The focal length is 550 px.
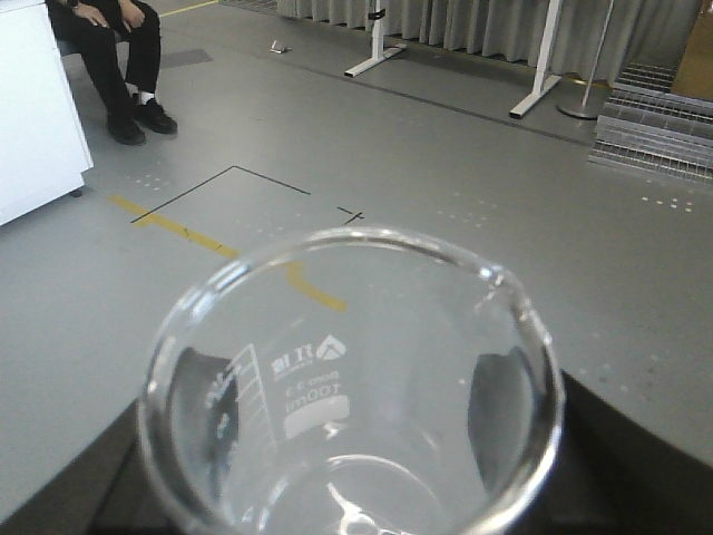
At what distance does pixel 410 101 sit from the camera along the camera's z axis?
3031 millimetres

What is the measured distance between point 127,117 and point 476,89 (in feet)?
6.184

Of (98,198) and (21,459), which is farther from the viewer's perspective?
(98,198)

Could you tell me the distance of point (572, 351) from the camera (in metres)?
1.590

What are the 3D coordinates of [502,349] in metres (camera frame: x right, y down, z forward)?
(0.029, 0.019, 0.109)

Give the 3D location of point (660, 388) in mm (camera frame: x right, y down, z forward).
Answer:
(813, 368, 1495)

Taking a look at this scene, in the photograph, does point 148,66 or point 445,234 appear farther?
point 148,66

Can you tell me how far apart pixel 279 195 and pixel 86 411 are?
1.105m

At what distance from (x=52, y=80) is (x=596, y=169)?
218.8cm

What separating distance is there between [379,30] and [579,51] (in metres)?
1.188

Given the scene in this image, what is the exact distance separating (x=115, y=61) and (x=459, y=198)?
5.176 feet

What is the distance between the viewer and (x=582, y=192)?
2.309 m

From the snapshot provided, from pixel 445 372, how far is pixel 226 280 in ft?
0.168

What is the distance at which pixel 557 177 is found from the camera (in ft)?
7.868

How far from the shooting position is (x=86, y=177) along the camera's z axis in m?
2.310

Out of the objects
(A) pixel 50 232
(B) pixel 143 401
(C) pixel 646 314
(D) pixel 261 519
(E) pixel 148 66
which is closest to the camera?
(B) pixel 143 401

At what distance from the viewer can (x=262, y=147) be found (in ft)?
8.413

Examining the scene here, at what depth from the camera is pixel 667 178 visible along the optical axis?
2.413m

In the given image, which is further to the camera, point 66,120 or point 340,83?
point 340,83

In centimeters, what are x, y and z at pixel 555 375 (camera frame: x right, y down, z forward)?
(3.6, 2.2, 10.0)

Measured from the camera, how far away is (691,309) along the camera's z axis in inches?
68.90

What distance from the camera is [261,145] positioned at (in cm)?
258.5

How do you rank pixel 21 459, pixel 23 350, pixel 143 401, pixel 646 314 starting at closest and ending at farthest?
pixel 143 401 → pixel 21 459 → pixel 23 350 → pixel 646 314
